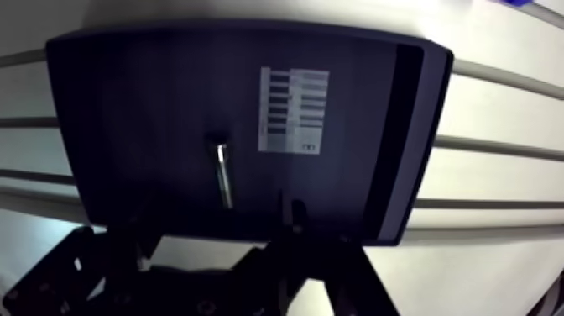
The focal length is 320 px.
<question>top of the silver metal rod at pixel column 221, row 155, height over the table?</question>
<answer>roughly 1.9 cm</answer>
